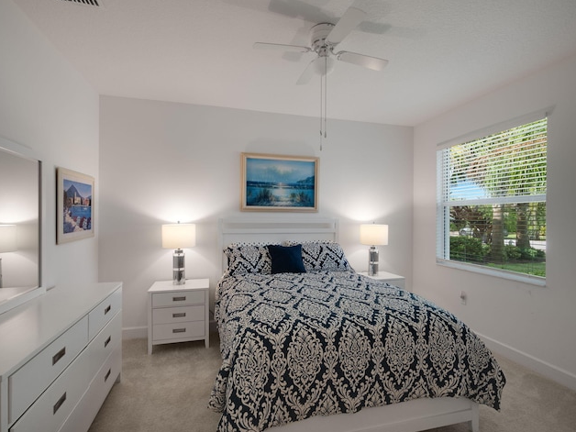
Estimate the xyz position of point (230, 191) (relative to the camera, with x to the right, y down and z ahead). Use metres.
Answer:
(-0.69, -0.30, 3.55)

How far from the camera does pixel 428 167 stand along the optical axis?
12.9 ft

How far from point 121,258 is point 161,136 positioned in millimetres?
1434

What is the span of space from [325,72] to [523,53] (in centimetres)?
160

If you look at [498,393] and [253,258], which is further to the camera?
[253,258]

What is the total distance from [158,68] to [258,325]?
7.66 feet

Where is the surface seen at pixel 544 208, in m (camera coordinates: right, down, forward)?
(2.28, -0.06, 2.60)

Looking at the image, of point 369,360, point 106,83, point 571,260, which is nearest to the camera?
point 369,360

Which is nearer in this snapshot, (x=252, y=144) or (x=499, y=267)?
(x=499, y=267)

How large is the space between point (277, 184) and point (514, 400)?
295cm

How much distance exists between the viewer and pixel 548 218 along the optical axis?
98.9 inches

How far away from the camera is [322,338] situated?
1.65 metres

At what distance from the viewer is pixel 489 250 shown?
3.13m

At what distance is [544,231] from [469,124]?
138 cm

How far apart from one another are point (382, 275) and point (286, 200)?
153cm

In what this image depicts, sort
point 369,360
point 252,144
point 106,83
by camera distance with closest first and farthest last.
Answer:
point 369,360
point 106,83
point 252,144

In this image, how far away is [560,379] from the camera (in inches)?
92.5

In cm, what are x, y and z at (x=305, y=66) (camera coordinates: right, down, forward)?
(16, -130, 256)

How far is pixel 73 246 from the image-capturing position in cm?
265

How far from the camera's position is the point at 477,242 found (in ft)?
10.8

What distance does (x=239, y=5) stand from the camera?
1817 millimetres

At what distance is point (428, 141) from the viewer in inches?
155

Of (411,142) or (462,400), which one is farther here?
(411,142)
